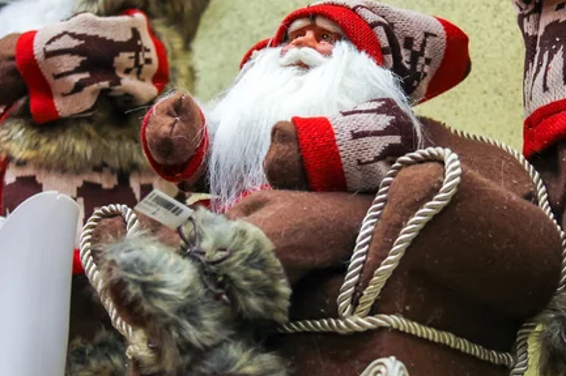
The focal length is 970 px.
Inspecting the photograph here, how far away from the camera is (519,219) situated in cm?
77

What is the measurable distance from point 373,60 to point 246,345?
356 millimetres

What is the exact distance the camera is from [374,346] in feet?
2.42

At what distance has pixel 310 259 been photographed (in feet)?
2.48

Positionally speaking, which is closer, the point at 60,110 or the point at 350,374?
the point at 350,374

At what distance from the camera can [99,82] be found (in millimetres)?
1173

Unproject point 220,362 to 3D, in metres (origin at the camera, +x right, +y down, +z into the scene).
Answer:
(-0.04, 0.12, 0.69)

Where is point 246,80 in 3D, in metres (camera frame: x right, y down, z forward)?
(-0.04, -0.11, 1.01)

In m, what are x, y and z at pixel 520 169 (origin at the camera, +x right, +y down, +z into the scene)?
(0.22, -0.02, 0.90)

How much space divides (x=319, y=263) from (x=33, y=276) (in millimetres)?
342

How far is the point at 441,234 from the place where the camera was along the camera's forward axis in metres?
0.74

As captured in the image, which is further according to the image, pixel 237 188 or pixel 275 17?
pixel 275 17

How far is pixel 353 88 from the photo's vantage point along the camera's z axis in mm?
935

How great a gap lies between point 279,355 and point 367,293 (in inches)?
3.4

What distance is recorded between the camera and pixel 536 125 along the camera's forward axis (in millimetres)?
951

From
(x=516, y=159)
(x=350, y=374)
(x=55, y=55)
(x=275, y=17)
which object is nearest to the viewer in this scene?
(x=350, y=374)

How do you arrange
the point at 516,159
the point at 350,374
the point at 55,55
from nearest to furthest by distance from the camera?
1. the point at 350,374
2. the point at 516,159
3. the point at 55,55

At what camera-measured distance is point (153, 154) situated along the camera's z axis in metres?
0.93

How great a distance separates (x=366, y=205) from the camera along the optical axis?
2.68ft

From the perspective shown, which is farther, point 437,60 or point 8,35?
point 8,35

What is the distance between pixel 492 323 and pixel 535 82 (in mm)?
267

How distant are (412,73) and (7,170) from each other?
52cm

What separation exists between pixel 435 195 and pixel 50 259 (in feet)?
1.41
